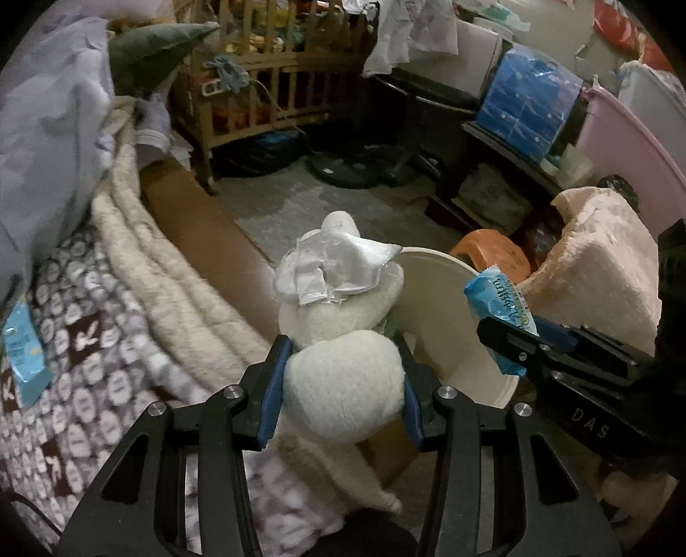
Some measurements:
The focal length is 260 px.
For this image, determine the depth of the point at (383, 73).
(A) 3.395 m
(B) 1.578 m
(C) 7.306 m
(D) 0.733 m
D
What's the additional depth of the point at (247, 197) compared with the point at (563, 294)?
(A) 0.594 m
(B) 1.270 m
A
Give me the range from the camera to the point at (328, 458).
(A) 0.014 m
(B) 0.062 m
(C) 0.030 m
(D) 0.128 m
D
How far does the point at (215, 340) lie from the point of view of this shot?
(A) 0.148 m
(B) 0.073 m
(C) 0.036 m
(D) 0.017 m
A
